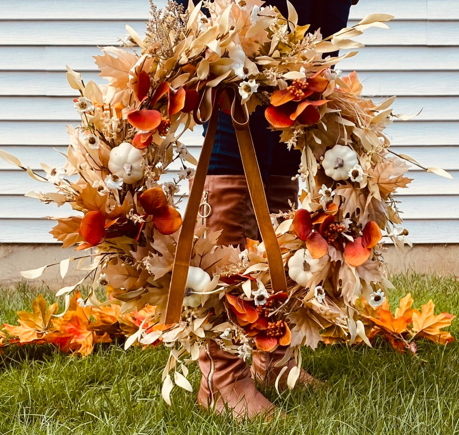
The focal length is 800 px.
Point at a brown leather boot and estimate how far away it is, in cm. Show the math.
Pixel: (228, 385)
Opposite edges: (200, 353), (256, 415)
Size in the image = sqrt((256 - 200)**2 + (415 - 353)**2) = 84 px
Actual size ~ 16.2 cm
Depth = focal length * actual size / size in the image = 800 * 16.2 / 84 = 154.3 cm
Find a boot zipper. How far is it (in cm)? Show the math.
Pixel: (210, 376)
Opposite edges: (208, 342), (211, 407)
Size in the image = sqrt((211 - 208)**2 + (407 - 342)**2) = 65 px
Actual size ~ 12.3 cm
Depth = focal length * actual size / size in the image = 800 * 12.3 / 65 = 151.4 cm
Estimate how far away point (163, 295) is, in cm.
144.8
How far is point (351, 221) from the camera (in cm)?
144.3
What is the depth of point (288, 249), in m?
1.499
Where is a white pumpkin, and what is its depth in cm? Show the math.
Pixel: (195, 286)
Opposite edges: (190, 306), (200, 268)
Size in the image = sqrt((200 - 190)**2 + (306 - 268)**2) = 39 px
Actual size ~ 7.2 cm
Depth = focal length * actual size / size in the image = 800 * 7.2 / 39 = 147.7 cm
